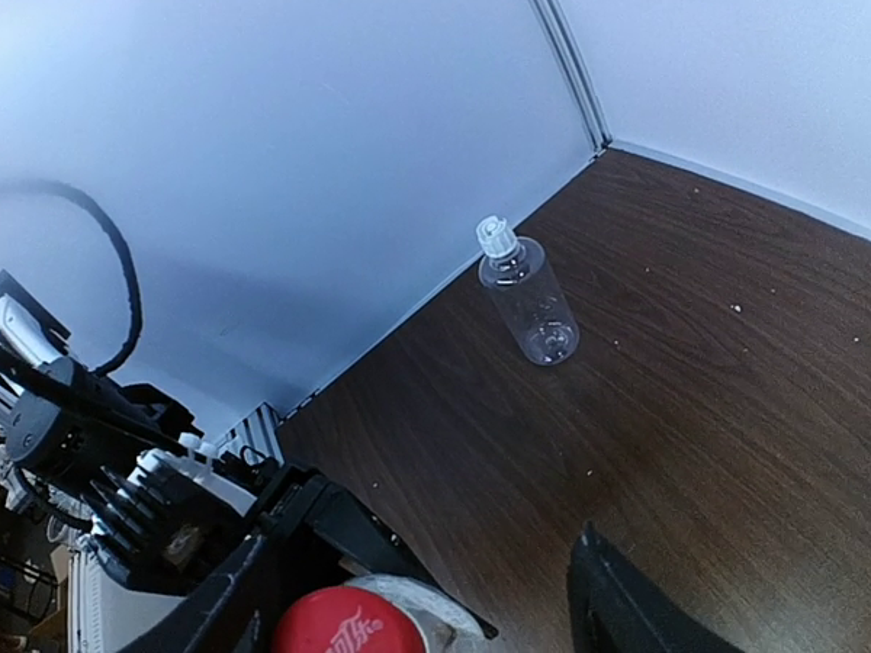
<question>If the plain bottle located at (516, 274) were pushed directly away from the red cap located at (341, 617), would it move to the right or left in the image?
A. left
B. right</question>
<answer>B. right</answer>
<question>Sweeping the red cap located at (341, 617) farther from the plain bottle located at (516, 274): fingers go on which side of the red cap located at (341, 617), right or left, in the camera view?
A. left
B. right</question>
<answer>B. right</answer>
<question>In a depth visualization where nearer surfaces are drawn brighter, which would appear darker, the red cap located at (341, 617) or the white cap located at (497, 238)?
A. the white cap
B. the red cap</question>
<answer>A. the white cap</answer>
<question>Working up from the photo's lower edge, would the red cap located at (341, 617) be met later than the white cap located at (497, 238)?
A. no
B. yes</question>
<answer>A. no</answer>
